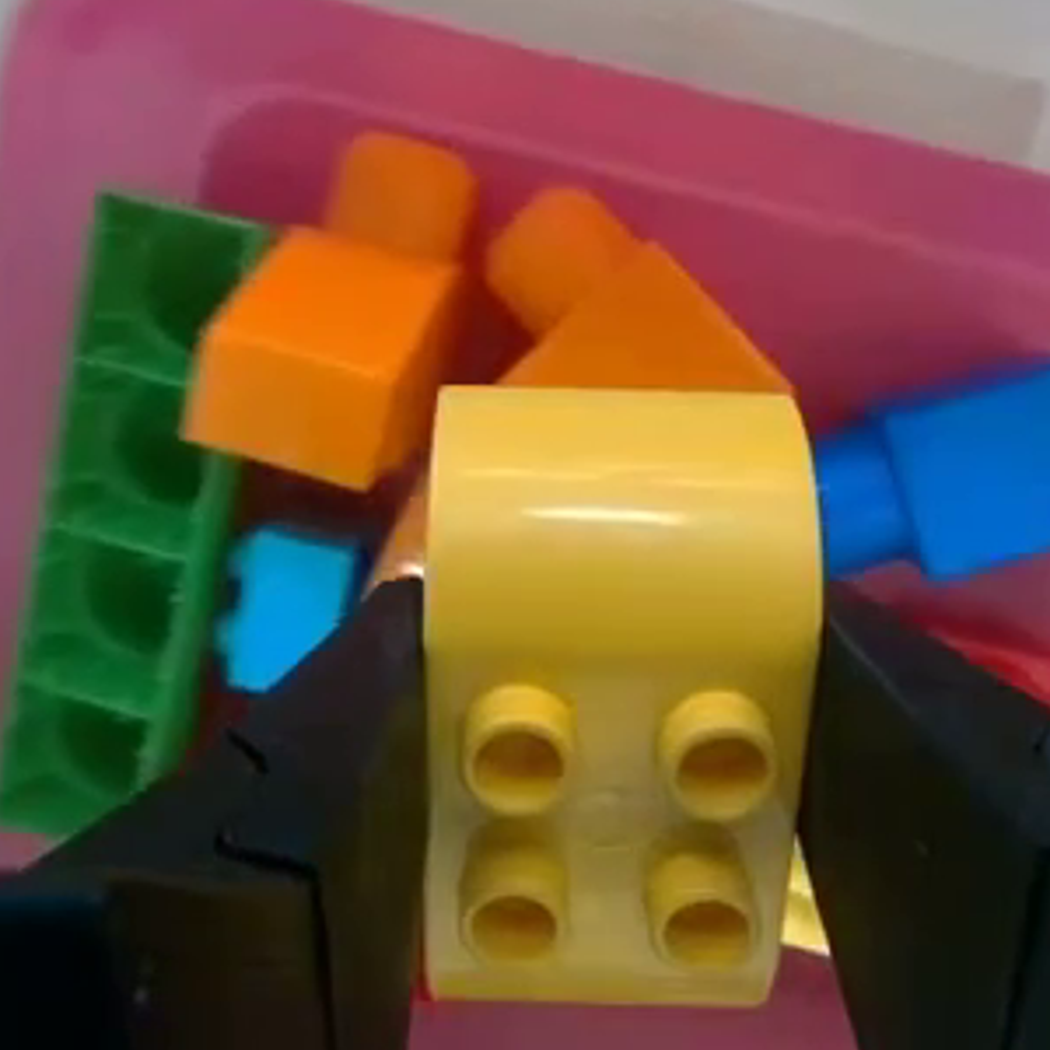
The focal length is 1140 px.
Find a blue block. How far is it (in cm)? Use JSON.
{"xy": [967, 477], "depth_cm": 20.5}
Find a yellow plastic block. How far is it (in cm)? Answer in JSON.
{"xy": [628, 593], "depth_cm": 8.7}
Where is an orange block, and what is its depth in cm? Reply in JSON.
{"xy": [330, 330], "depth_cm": 18.6}
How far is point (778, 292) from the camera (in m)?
0.236
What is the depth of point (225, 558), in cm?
22.3
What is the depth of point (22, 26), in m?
0.243
